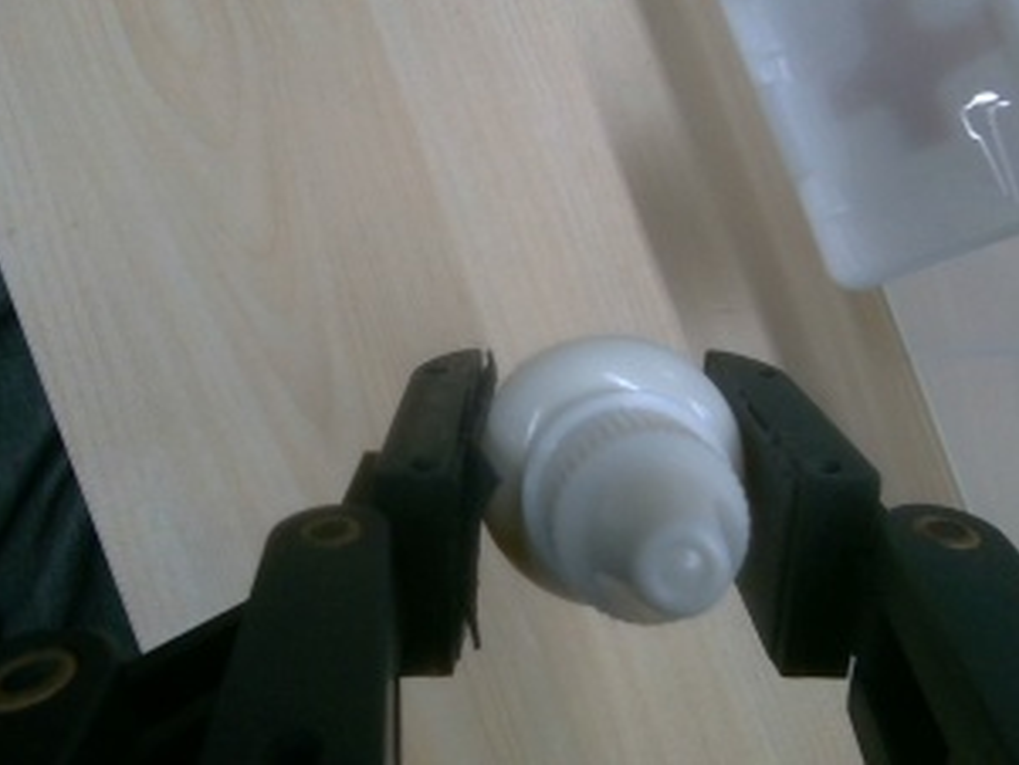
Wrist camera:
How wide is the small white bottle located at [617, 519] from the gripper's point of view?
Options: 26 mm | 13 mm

26 mm

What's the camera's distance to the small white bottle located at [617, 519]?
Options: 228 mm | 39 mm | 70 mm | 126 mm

70 mm

